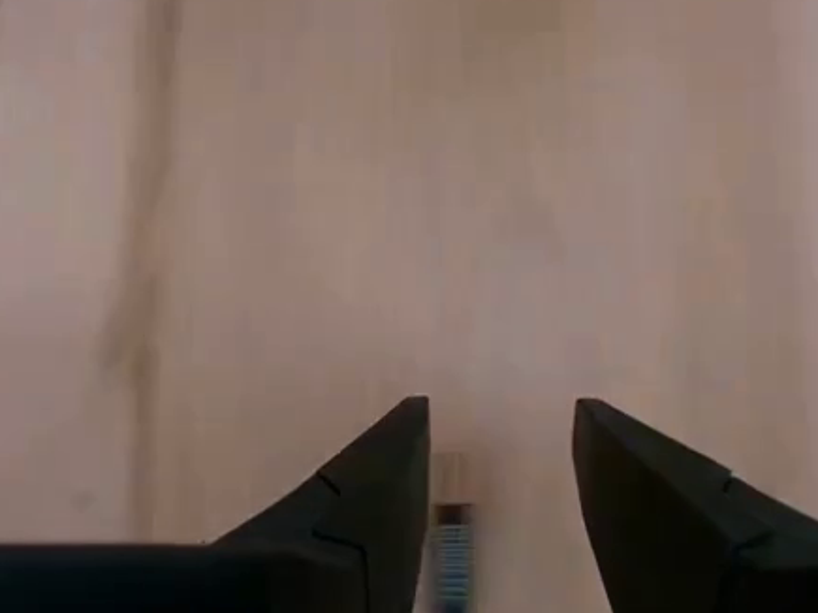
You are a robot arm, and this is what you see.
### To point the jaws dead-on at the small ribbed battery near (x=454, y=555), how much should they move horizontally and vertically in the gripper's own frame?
Left by 0.009 m, down by 0.061 m

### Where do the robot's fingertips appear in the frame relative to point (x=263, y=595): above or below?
Above

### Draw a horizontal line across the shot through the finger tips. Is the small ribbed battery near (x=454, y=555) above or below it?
Below

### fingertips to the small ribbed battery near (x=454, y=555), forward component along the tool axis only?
About 0.032 m

